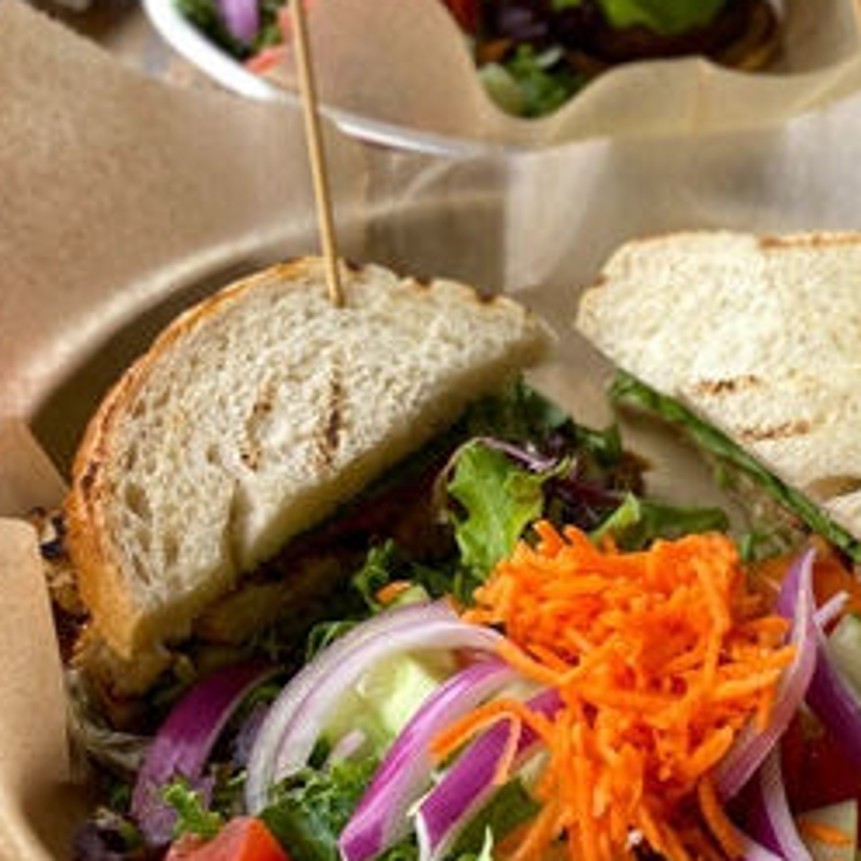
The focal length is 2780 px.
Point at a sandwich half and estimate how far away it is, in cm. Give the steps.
Pixel: (265, 456)
Endpoints: (71, 661), (463, 286)
Apparent size = √((463 − 71)² + (661 − 286)²) = 542 px
Real size ≈ 11.0 cm
Depth = focal length × real size / apparent size = 2780 × 11.0 / 542 = 56.4 cm
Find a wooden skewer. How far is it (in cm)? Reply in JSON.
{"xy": [307, 85], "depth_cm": 58.1}
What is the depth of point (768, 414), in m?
0.577
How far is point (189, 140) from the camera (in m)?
0.604
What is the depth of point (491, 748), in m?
0.483
